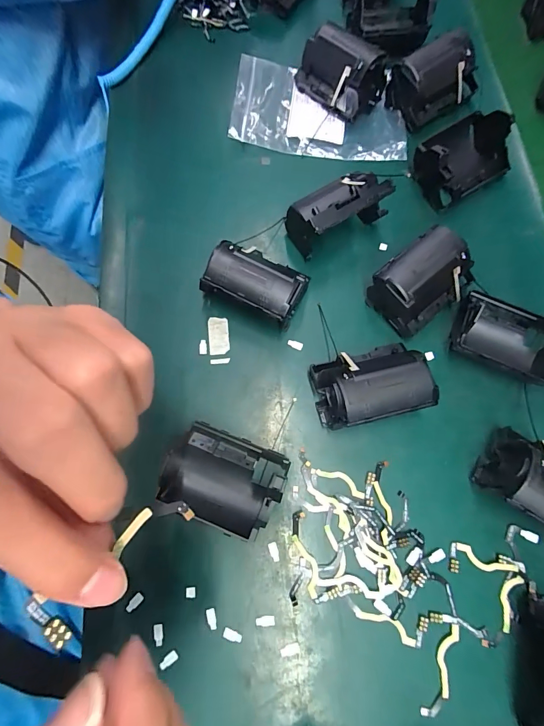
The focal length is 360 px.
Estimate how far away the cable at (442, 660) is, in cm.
21.4
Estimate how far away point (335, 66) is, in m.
0.30
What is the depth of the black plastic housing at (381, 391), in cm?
24.1
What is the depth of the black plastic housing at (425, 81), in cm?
31.1
